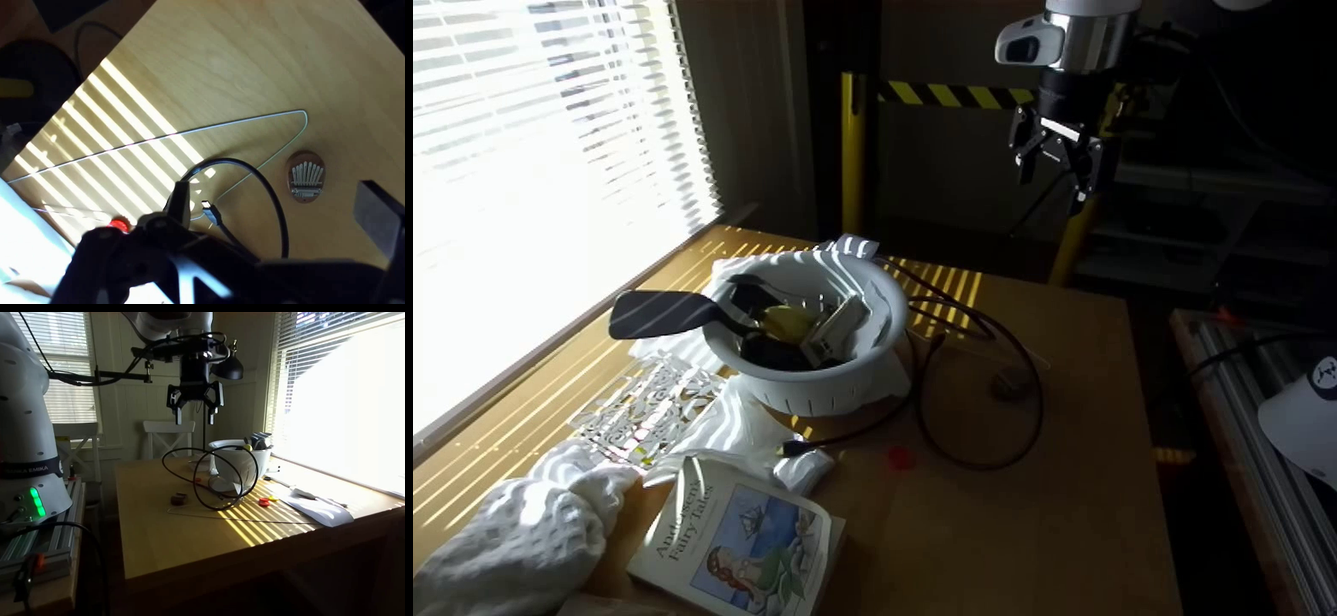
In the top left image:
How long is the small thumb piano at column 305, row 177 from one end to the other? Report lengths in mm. 71
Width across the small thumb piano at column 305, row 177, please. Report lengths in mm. 49
